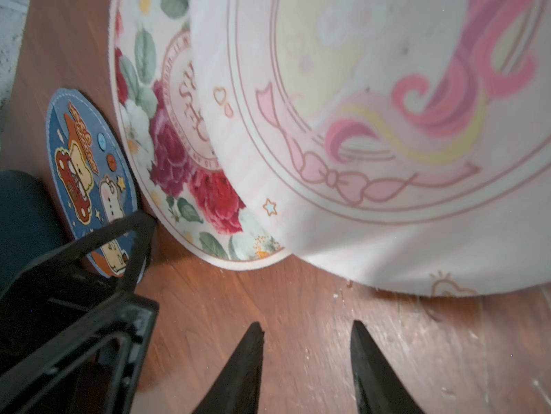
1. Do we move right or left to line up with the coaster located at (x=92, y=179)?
left
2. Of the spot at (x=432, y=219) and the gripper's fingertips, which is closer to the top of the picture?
The spot at (x=432, y=219).
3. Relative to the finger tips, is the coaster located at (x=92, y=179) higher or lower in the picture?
Higher.
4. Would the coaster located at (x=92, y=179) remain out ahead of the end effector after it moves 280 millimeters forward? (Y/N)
N.
